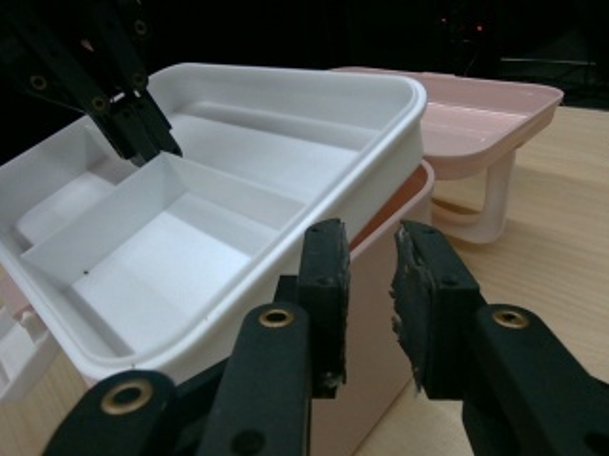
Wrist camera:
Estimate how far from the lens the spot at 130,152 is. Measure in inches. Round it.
8 inches
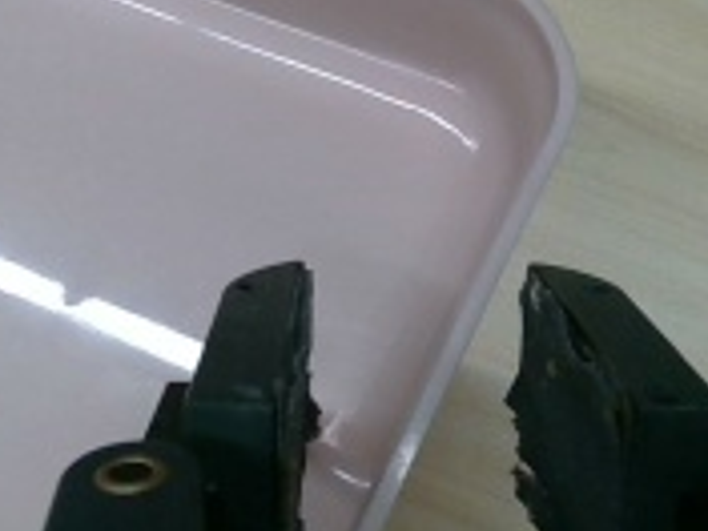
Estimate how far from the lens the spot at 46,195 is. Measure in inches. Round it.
9 inches
